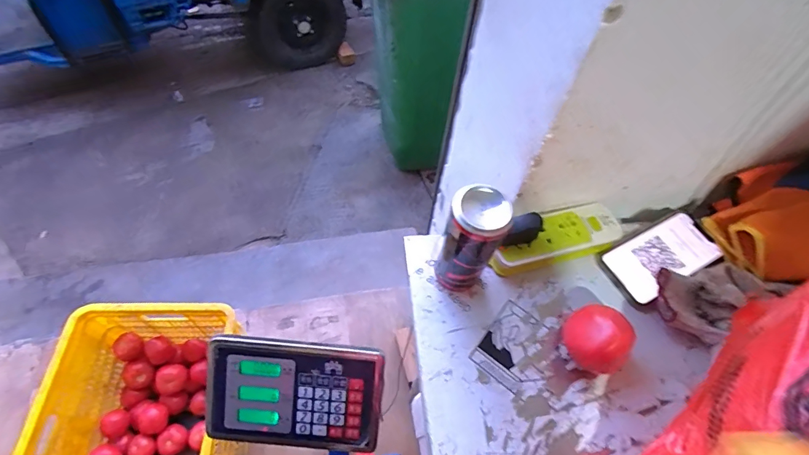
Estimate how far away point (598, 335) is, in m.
0.400
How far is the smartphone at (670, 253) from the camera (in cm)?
49.9
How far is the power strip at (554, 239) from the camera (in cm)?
49.5
